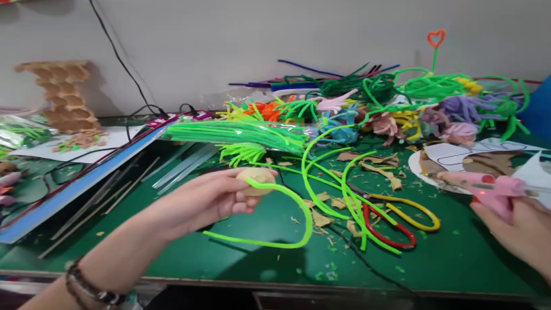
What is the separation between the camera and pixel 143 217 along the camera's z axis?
0.177 m

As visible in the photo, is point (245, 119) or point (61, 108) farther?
point (61, 108)

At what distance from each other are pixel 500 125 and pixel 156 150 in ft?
2.796

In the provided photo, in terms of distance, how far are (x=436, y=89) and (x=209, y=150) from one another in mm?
507

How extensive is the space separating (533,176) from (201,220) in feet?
1.656

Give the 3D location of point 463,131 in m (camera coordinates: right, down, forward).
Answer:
(0.374, -0.062, 0.430)

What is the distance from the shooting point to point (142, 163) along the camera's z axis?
0.530 meters

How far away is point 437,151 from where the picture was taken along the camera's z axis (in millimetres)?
431

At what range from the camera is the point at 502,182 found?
0.276m

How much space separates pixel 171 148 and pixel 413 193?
1.814 ft

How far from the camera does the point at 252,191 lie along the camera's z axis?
0.202 metres

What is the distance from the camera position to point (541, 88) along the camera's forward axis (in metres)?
0.463

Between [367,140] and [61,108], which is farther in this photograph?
[61,108]

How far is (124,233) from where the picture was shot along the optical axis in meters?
0.171

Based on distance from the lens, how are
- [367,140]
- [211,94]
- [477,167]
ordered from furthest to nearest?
[211,94] → [367,140] → [477,167]

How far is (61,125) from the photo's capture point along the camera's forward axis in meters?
0.681

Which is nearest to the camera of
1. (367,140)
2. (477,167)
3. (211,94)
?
(477,167)

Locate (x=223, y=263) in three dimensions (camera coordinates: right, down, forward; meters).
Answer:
(-0.072, 0.197, 0.296)

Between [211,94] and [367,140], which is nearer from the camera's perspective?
[367,140]

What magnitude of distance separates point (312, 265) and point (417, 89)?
17.81 inches

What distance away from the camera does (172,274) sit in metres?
0.294

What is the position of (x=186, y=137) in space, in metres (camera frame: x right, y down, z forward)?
(-0.199, -0.052, 0.479)

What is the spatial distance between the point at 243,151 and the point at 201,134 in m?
0.116
